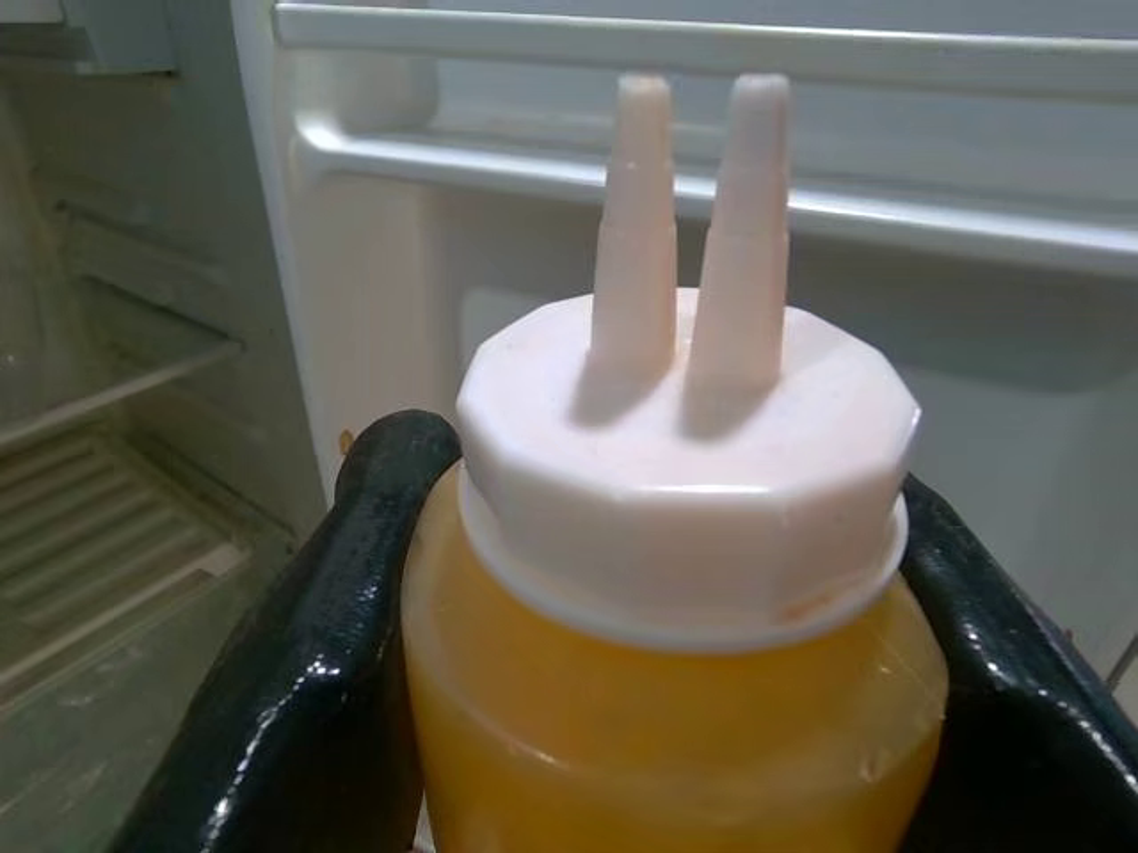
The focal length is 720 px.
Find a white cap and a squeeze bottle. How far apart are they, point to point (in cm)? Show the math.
White cap: at (685, 454), depth ≈ 5.6 cm
Squeeze bottle: at (673, 653), depth ≈ 5.4 cm
Offset in the image plane ≈ 1.5 cm
Depth offset = 5.6 - 5.4 = 0.2 cm
Distance = √(offset in the image plane² + depth offset²) = √(1.5² + 0.2²) = 1.5 cm
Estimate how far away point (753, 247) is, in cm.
5.8
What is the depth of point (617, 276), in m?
0.062
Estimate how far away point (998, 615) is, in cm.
6.1
